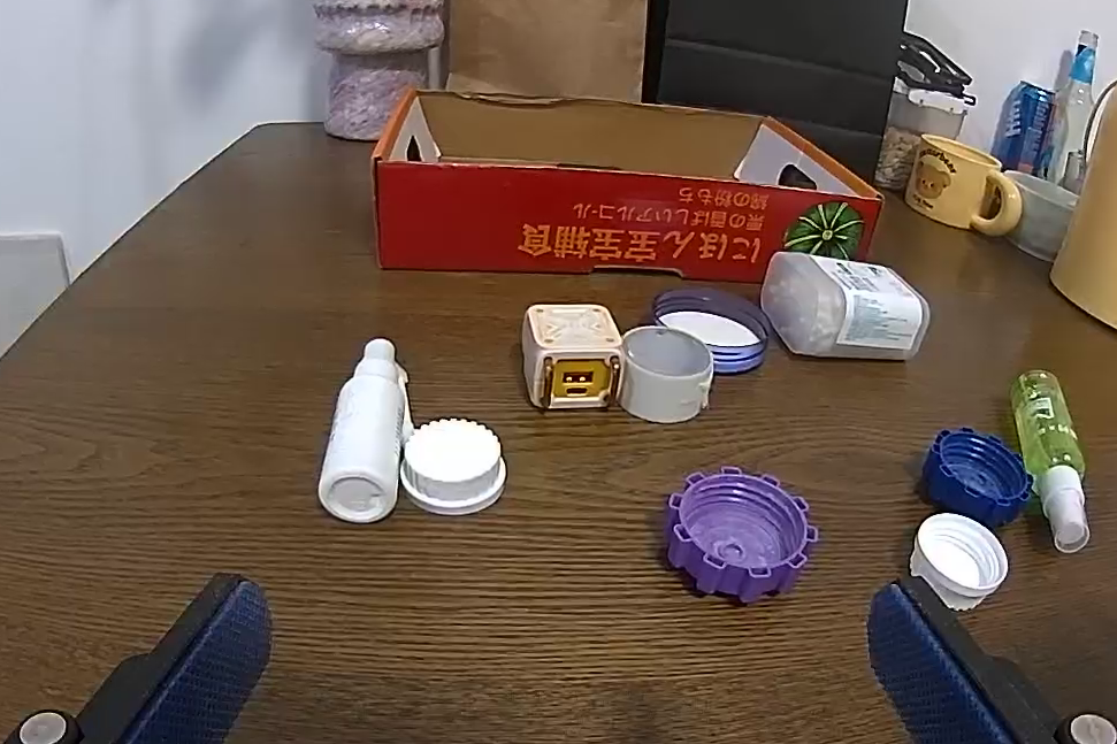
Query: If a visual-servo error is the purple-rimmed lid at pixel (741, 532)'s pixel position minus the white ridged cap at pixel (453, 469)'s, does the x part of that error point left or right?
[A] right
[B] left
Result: A
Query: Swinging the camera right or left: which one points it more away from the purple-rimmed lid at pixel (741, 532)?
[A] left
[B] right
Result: A
